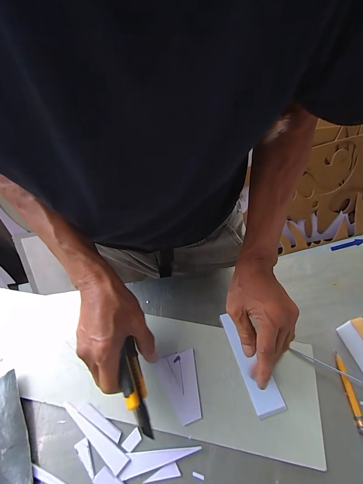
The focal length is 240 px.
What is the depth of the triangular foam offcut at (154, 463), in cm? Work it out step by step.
Opposite edges: (118, 477), (201, 447)
Physical size: about 10.3 cm
Size in pixels = sqrt((201 - 118)^2 + (477 - 447)^2) = 88 px
Depth = focal length * physical size / size in pixels = 240 * 10.3 / 88 = 28.1 cm
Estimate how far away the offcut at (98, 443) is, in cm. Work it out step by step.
Opposite edges: (68, 403), (121, 472)
Physical size: about 10.8 cm
Size in pixels = sqrt((121 - 68)^2 + (472 - 403)^2) = 87 px
Depth = focal length * physical size / size in pixels = 240 * 10.8 / 87 = 29.8 cm
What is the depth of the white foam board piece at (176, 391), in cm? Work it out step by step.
Opposite edges: (172, 355), (194, 422)
Physical size: about 9.5 cm
Size in pixels = sqrt((194 - 172)^2 + (422 - 355)^2) = 71 px
Depth = focal length * physical size / size in pixels = 240 * 9.5 / 71 = 32.1 cm
